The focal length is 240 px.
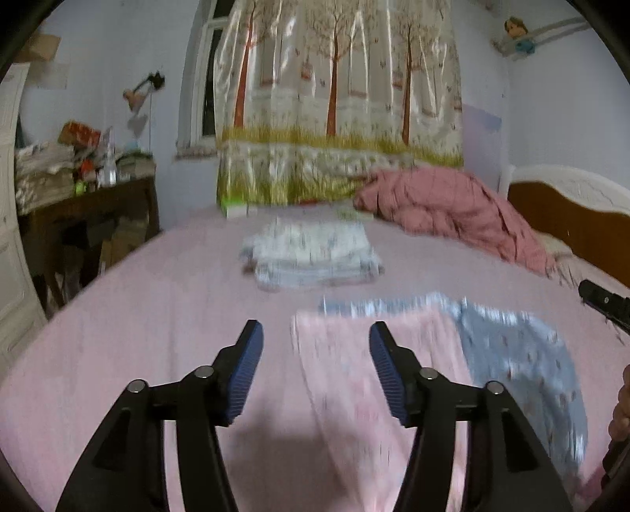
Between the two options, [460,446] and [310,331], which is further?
[310,331]

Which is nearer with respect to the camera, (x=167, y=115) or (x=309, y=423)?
(x=309, y=423)

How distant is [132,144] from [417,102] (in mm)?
1780

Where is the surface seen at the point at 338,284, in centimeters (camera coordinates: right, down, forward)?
(5.6, 4.9, 54.5)

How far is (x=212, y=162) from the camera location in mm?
1213

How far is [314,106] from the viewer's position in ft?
3.600

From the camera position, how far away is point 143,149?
1.130 metres

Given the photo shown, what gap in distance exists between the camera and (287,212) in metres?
1.133

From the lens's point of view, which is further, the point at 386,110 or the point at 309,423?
the point at 386,110

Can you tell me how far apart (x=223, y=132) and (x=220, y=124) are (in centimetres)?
6.7

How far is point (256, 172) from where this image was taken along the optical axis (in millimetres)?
1128

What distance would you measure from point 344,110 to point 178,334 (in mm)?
1261

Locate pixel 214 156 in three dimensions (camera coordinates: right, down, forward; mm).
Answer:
(-563, -607, 1201)

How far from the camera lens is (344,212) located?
115.2cm

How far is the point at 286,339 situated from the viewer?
1.224 ft

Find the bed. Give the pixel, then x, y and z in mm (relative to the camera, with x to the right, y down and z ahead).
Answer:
(118, 315), at (-385, 104, 353)

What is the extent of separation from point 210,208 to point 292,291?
0.932 m

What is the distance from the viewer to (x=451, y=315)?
434mm
